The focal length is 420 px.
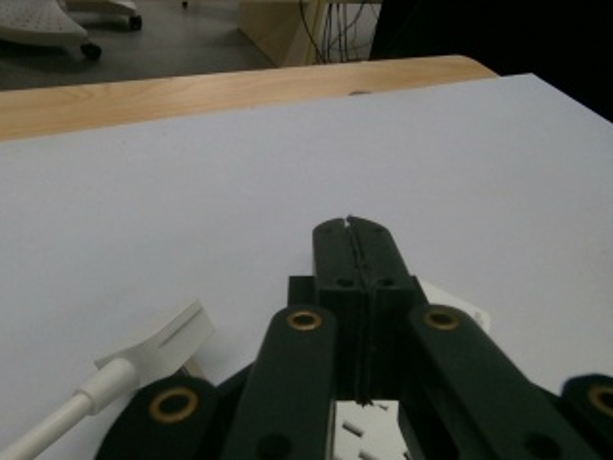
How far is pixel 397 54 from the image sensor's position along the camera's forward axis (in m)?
1.393

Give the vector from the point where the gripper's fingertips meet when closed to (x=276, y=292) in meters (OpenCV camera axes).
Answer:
(-0.025, 0.025, 0.102)

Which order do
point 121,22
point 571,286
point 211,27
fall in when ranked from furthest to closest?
point 211,27, point 121,22, point 571,286

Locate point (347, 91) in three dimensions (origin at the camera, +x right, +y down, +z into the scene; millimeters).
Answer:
(42, -143, 426)

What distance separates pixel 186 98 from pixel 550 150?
13.30 inches

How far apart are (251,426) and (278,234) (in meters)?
0.196

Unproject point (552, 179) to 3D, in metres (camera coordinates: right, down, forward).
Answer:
(0.210, -0.043, 0.353)

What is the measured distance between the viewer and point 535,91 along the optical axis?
0.488m

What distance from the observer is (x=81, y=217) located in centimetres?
22.4

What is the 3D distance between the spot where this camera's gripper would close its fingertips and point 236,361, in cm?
9.7

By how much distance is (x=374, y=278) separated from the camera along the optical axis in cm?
8.0

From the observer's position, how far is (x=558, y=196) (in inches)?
13.23

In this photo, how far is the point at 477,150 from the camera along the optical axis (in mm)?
360

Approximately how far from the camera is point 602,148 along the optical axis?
0.414m

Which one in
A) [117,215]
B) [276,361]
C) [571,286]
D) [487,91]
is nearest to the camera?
[276,361]

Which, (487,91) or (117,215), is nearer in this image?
(117,215)

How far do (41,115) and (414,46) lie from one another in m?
1.248

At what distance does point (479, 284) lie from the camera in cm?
24.9

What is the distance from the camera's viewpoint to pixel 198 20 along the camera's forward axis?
1.934 meters

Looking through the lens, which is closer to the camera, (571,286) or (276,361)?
(276,361)

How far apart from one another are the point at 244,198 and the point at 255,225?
2.3 cm

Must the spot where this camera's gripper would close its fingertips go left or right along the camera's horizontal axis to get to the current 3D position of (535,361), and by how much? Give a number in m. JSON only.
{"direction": "right", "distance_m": 0.112}

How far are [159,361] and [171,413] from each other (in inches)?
3.77

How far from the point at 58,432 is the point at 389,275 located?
0.109 m

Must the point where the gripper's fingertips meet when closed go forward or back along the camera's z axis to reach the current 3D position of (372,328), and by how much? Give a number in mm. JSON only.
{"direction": "back", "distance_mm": 35}

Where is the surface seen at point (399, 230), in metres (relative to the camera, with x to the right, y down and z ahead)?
(0.060, 0.001, 0.268)

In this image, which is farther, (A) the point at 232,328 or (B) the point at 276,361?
(A) the point at 232,328
